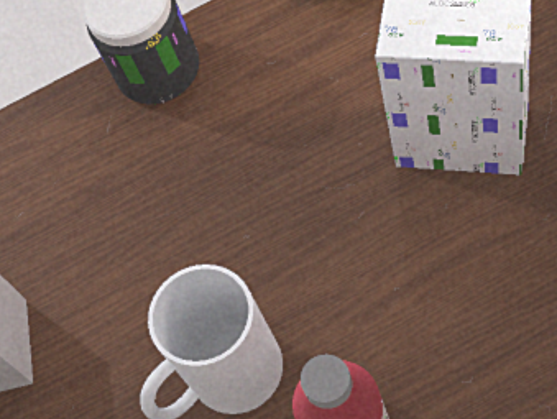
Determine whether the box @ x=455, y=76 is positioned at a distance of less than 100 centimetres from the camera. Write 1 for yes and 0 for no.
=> 1
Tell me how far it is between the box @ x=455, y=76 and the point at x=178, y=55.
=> about 26.5 centimetres
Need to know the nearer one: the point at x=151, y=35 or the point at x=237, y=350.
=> the point at x=237, y=350
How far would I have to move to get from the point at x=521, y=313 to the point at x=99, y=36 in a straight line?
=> about 39.5 centimetres
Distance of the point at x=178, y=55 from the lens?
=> about 95.4 centimetres
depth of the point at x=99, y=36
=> about 91.9 centimetres
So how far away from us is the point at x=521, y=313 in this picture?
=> about 85.4 centimetres
